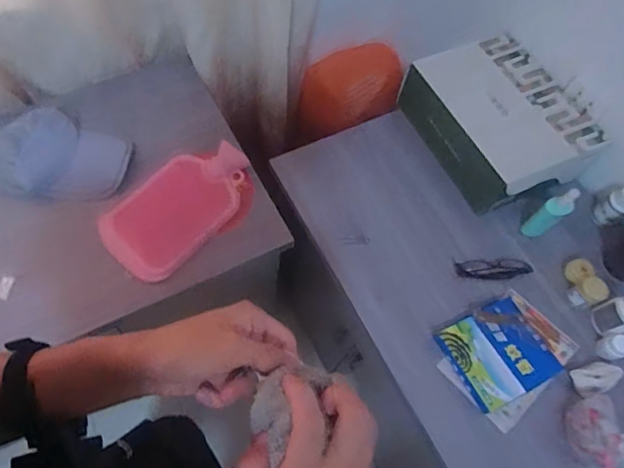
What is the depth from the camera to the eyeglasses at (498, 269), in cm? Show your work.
Edge pixels: (455, 272), (532, 268)
Real span across the view ≈ 14.0 cm
Apparent span = √((532 − 455)² + (272 − 268)²) = 77 px
Focal length ≈ 470 px
Distance = focal length × real span / apparent span = 470 × 14.0 / 77 = 85.5 cm
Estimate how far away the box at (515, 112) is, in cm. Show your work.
Edge pixels: (462, 46), (561, 182)
Real span across the view ≈ 33.3 cm
Apparent span = √((561 − 462)² + (182 − 46)²) = 168 px
Distance = focal length × real span / apparent span = 470 × 33.3 / 168 = 93.2 cm
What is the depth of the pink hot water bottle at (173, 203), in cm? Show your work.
Edge pixels: (116, 260), (245, 155)
Real span across the view ≈ 31.1 cm
Apparent span = √((245 − 116)² + (260 − 155)²) = 166 px
Distance = focal length × real span / apparent span = 470 × 31.1 / 166 = 88.1 cm
